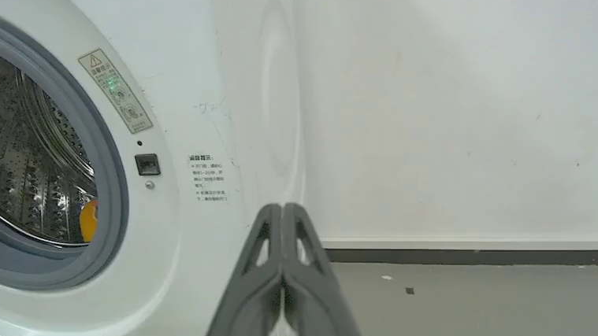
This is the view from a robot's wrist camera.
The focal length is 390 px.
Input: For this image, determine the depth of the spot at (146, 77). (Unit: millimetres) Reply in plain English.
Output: The z-distance from the camera to the spot at (146, 77) is 321 millimeters.
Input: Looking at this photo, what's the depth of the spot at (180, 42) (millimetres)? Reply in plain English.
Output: The spot at (180, 42) is at a depth of 307 millimeters.
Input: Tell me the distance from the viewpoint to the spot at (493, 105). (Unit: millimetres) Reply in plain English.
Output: From where the picture was taken, the spot at (493, 105) is about 796 millimeters away.
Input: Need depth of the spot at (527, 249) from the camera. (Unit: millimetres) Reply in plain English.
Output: Seen from the camera, the spot at (527, 249) lies at a depth of 889 millimeters.
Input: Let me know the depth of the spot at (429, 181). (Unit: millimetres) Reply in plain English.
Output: The scene depth at the spot at (429, 181) is 867 millimeters.
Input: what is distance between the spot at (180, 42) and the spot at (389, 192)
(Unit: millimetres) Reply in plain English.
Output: Straight-line distance, the spot at (180, 42) to the spot at (389, 192): 671 millimeters.
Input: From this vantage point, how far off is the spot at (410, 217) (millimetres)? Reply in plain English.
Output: The camera is separated from the spot at (410, 217) by 904 millimeters.
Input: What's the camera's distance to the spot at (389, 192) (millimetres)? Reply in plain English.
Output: In this image, the depth of the spot at (389, 192) is roughly 889 millimeters.
